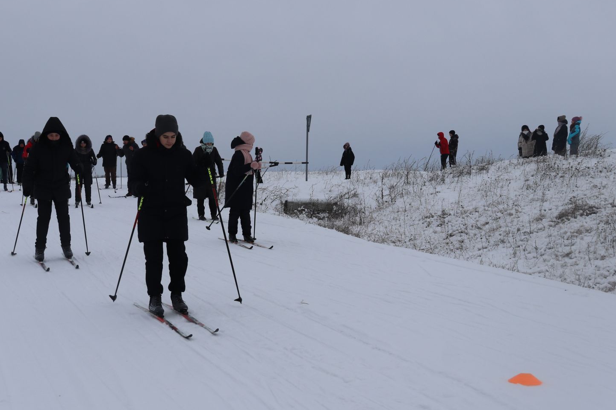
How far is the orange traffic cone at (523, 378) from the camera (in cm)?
415.2
